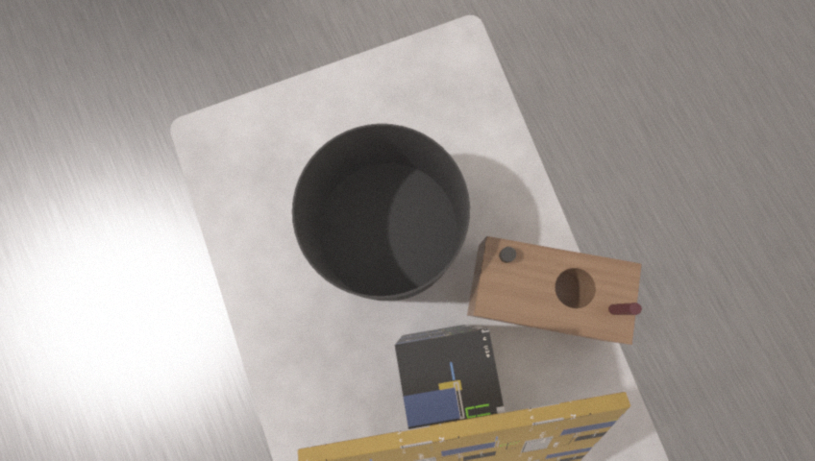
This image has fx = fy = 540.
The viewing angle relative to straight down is 9°.
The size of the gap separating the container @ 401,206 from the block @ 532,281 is 2 centimetres.
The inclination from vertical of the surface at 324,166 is 0°.
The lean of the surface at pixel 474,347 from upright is 90°.
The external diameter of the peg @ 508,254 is 1 centimetre.
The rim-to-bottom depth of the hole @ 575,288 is 4 centimetres.
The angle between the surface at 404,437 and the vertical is 65°.
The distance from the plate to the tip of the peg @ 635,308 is 4 centimetres.
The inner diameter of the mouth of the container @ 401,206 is 12 centimetres.
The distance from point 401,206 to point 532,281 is 14 centimetres.
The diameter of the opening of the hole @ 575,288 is 3 centimetres.
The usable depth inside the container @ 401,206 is 10 centimetres.
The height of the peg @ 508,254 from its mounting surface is 1 centimetre.
